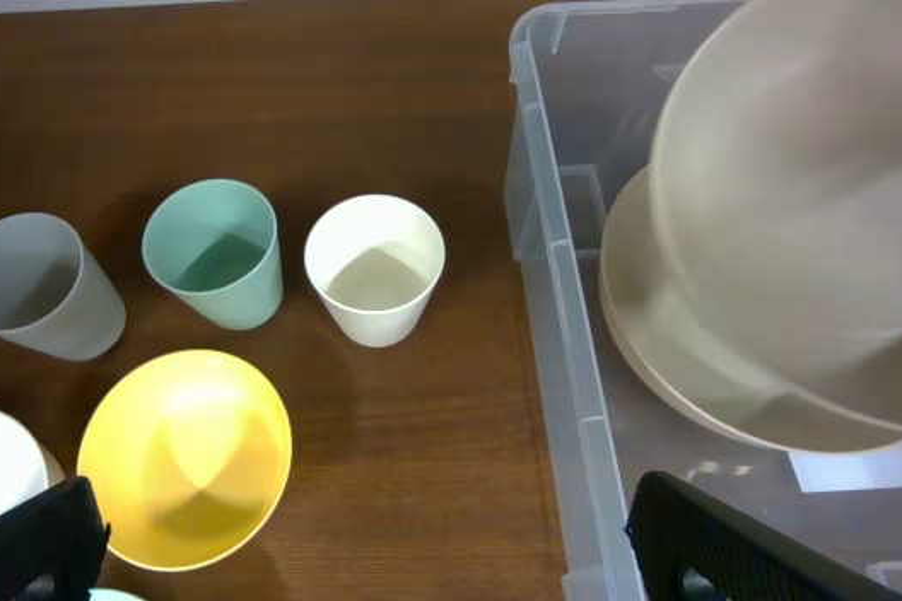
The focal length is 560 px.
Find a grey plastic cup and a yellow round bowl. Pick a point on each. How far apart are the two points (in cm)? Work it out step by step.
Grey plastic cup: pixel (35, 297), depth ≈ 35.9 cm
Yellow round bowl: pixel (187, 441), depth ≈ 35.0 cm
Gap across the image ≈ 13.7 cm
Depth gap = 35.9 - 35.0 = 0.9 cm
Straight-line distance = √(gap across the image² + depth gap²) = √(13.7² + 0.9²) = 13.7 cm
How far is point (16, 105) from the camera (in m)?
0.478
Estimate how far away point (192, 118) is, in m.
0.464
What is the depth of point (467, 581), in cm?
31.7
